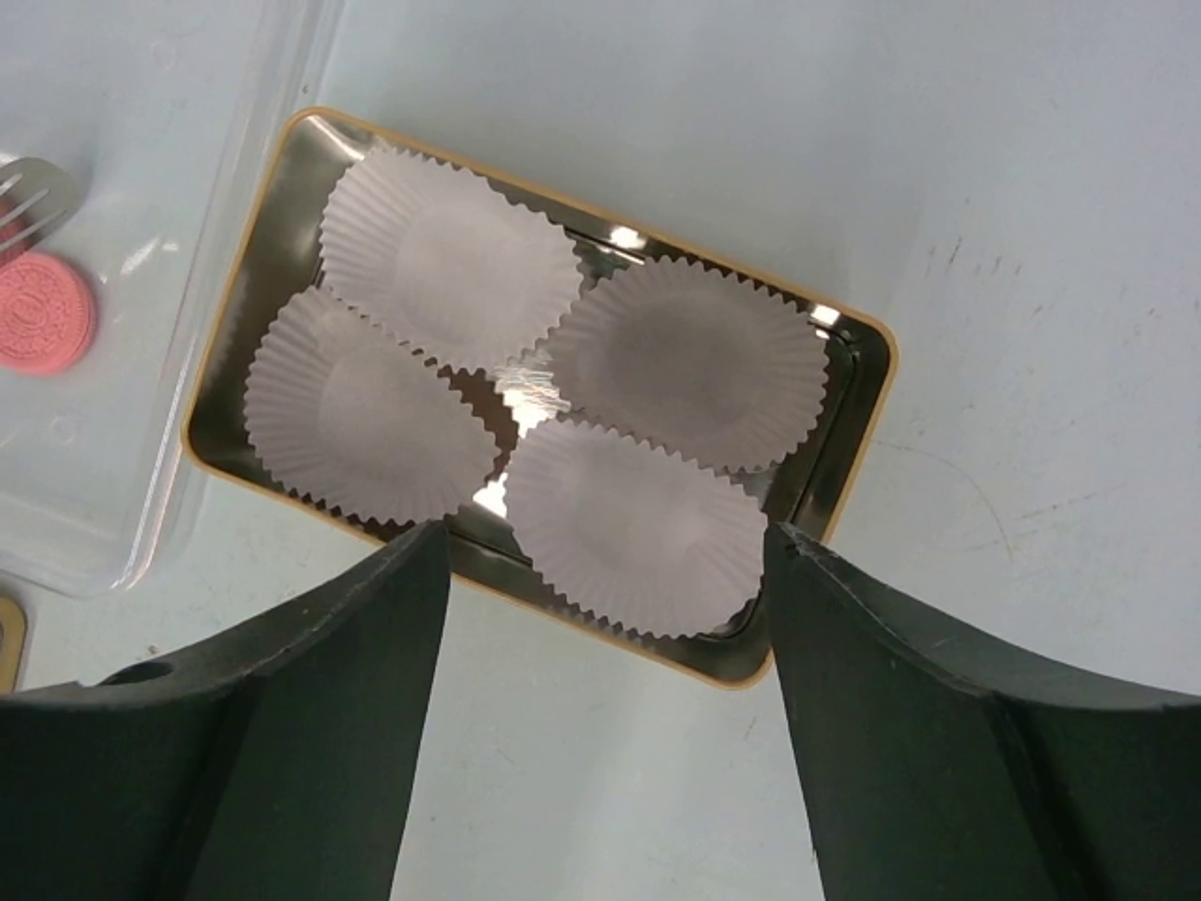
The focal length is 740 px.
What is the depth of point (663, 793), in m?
0.266
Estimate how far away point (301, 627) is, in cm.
9.1
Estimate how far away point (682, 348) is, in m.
0.236
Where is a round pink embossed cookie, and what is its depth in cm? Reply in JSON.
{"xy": [47, 310], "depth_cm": 26.9}
